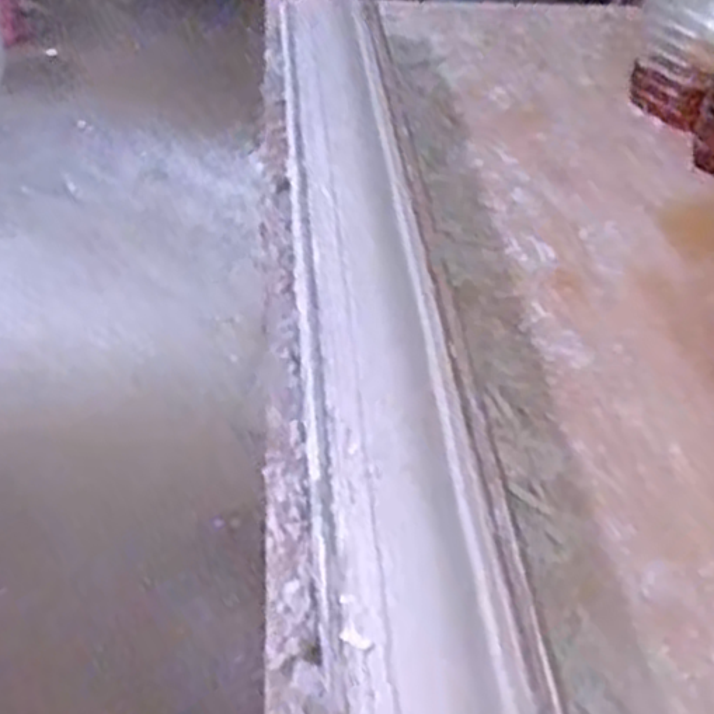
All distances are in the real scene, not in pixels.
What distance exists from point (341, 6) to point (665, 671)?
42.99 inches

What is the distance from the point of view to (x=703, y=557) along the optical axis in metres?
0.749

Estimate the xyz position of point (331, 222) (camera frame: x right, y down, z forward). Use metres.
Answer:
(-0.024, -0.129, 0.988)

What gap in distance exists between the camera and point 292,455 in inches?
31.48

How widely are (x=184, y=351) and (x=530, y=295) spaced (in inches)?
51.84

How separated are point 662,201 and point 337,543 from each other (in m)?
0.662

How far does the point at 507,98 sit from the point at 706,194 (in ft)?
1.109

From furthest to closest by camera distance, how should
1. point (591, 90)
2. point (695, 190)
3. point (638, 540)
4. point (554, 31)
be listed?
1. point (554, 31)
2. point (591, 90)
3. point (695, 190)
4. point (638, 540)

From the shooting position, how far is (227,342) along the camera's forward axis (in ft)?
7.149

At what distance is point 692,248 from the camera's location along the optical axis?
1.089 m

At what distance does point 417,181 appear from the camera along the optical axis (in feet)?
3.651

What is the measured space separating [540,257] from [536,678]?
533 mm

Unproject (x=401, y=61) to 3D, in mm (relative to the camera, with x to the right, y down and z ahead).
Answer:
(62, -409, 1415)

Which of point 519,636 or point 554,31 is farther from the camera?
point 554,31

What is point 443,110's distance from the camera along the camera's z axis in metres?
1.322

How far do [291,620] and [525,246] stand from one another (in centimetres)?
52.1

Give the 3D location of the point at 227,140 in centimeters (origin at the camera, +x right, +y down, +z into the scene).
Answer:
(-35.4, -59.4, 281.0)

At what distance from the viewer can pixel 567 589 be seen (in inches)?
28.38

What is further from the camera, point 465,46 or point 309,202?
point 465,46

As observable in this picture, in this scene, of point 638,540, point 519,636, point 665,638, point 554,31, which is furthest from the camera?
point 554,31

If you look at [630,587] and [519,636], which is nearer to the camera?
[519,636]

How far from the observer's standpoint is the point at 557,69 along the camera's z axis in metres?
1.449

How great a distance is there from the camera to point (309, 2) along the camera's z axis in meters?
1.507
